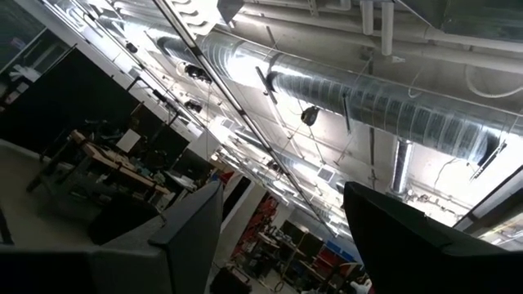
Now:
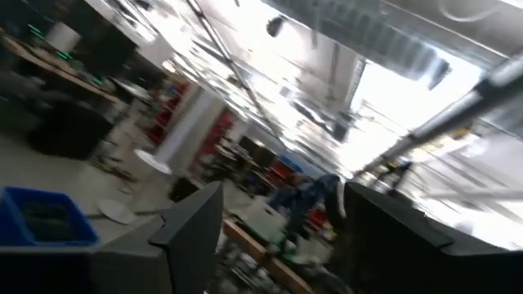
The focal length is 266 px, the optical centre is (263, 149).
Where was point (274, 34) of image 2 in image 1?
[309, 123]
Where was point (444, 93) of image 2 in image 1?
[501, 167]
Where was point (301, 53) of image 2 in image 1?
[338, 137]
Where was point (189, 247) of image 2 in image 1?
on the gripper
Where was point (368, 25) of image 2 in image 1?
[399, 109]
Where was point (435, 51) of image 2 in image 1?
[476, 127]
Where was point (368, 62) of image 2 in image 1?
[408, 142]
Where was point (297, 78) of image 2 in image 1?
[336, 161]
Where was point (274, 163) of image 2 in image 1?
[322, 252]
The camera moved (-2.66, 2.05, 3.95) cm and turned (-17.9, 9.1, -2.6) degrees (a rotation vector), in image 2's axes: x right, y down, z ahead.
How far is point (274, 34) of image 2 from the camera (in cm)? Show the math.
Match in image 1: (309, 123)
Lens distortion: small
Corrected for the turn = (309, 123) rotated by (17.9, -9.1, 2.6) degrees = (271, 36)
Disparity in x = 271 - 274 = -3 px, too small to triangulate
Depth ~ 366.9 cm
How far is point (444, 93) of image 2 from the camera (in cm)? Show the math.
Match in image 1: (501, 167)
Lens distortion: small
Corrected for the turn = (501, 167) rotated by (17.9, -9.1, 2.6) degrees = (439, 94)
Disparity in x = 439 - 444 = -5 px, too small to triangulate
Depth ~ 244.5 cm
